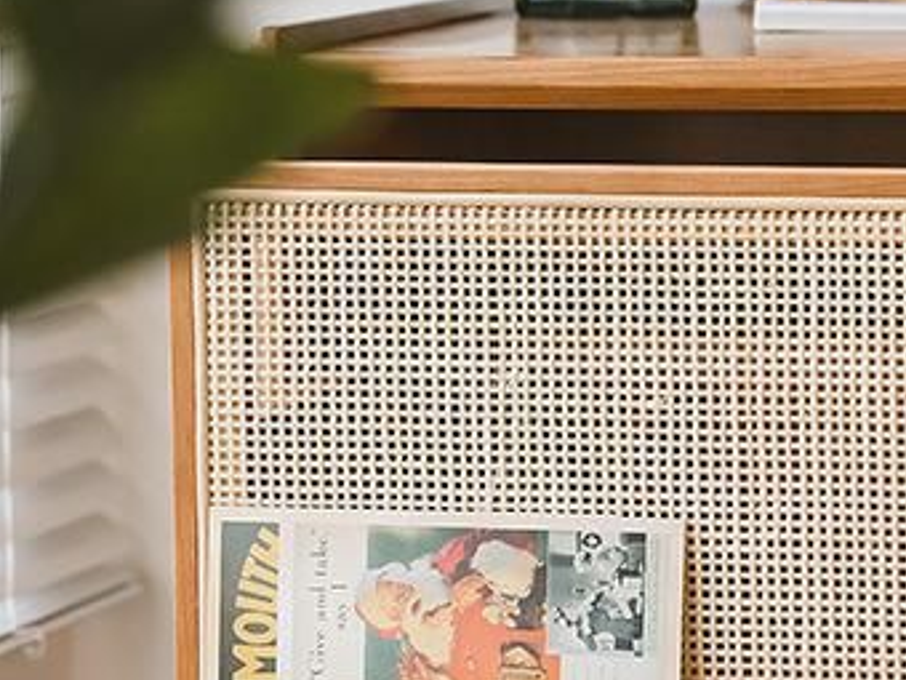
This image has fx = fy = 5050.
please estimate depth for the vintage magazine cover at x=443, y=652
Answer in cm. 224 cm
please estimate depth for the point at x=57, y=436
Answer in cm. 278 cm
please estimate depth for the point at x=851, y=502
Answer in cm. 221 cm
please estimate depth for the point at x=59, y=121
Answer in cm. 130 cm
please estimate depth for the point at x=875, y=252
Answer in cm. 219 cm
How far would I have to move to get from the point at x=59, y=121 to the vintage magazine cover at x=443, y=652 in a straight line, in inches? 38 in
